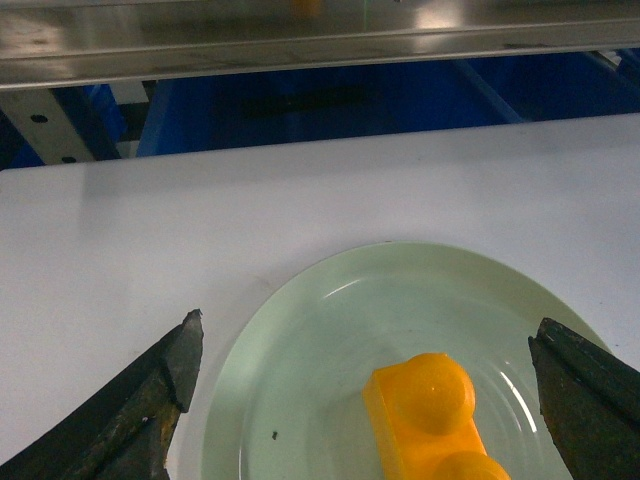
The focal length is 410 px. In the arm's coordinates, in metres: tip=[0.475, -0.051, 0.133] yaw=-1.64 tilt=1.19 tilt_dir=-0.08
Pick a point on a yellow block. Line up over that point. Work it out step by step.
Yellow block: pixel (431, 414)
Going straight down, the gripper lands at: (349, 432)
Gap right in the image ≈ 0.025 m
Gap up in the image ≈ -0.007 m (measured parallel to the ground, though from here the point appears above the landing spot)
Image right, in the arm's axes = (cos(yaw), sin(yaw)) = (cos(-1.64), sin(-1.64)) = (-0.069, -0.998)
Image up, in the arm's axes = (-sin(yaw), cos(yaw)) = (0.998, -0.069)
Move = gap right × image right + gap up × image up = 0.025 × (-0.069, -0.998) + (-0.007) × (0.998, -0.069) = (-0.009, -0.024) m
New position = tip + move = (0.475, -0.051) + (-0.009, -0.024) = (0.466, -0.075) m
Distance to move = √((-0.009)² + (-0.024)²) = 0.026 m
Lined up before the move (within 0.02 m)? 0.026 ≥ 0.02, so no
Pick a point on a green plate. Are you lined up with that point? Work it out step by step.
Green plate: pixel (300, 350)
Going straight down, the gripper lands at: (349, 432)
Gap right in the image ≈ -0.022 m
Gap up in the image ≈ 0.036 m
Image right, in the arm's axes = (cos(yaw), sin(yaw)) = (cos(-1.64), sin(-1.64)) = (-0.069, -0.998)
Image up, in the arm's axes = (-sin(yaw), cos(yaw)) = (0.998, -0.069)
Move = gap right × image right + gap up × image up = -0.022 × (-0.069, -0.998) + 0.036 × (0.998, -0.069) = (0.037, 0.019) m
New position = tip + move = (0.475, -0.051) + (0.037, 0.019) = (0.512, -0.032) m
Distance to move = √(0.037² + 0.019²) = 0.042 m
Lined up (within 0.02 m)? 0.042 ≥ 0.02, so no
